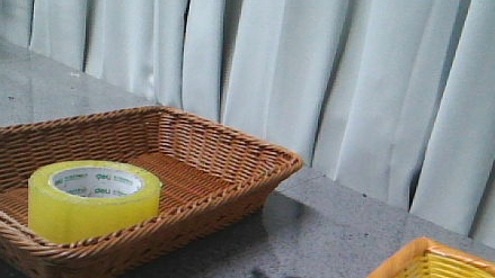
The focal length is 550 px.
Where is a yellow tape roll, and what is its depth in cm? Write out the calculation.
Position in the image: (80, 199)
Endpoints: (28, 201), (158, 201)
Size in the image = 158 - 28 = 130 px
True size ≈ 10.3 cm
Distance from the camera = focal length × true size / size in the image = 550 × 10.3 / 130 = 43.6 cm
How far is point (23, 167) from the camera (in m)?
0.571
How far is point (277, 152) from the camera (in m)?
0.641
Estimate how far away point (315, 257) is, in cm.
56.3
